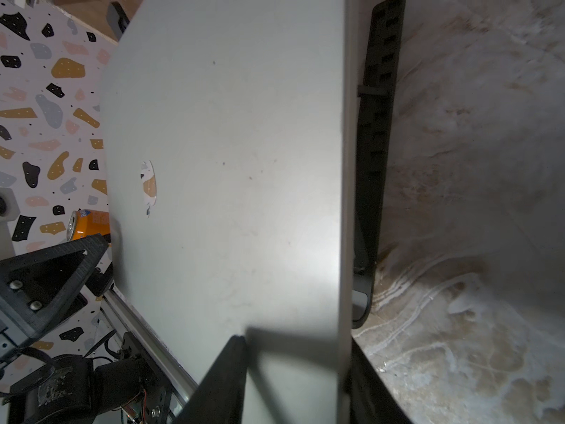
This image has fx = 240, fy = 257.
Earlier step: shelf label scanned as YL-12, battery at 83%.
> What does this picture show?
A large flat silver panel, like a closed laptop, sits between a surface with colourful speckles and a grey-brown marbled one, with a black slotted object beside it and dark gripper parts at the edges.
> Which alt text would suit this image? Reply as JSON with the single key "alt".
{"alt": "Wrist camera view of a smooth silver panel beside a black slotted object on a marbled surface"}
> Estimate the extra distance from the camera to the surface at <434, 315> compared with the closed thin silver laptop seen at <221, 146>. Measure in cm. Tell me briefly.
6.7 centimetres farther.
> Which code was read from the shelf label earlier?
YL-12
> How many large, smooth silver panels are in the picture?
Just one
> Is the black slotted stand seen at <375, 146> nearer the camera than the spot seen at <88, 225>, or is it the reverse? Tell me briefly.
The black slotted stand is closer.
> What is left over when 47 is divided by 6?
The remainder is 5, since 6 times 7 is 42.
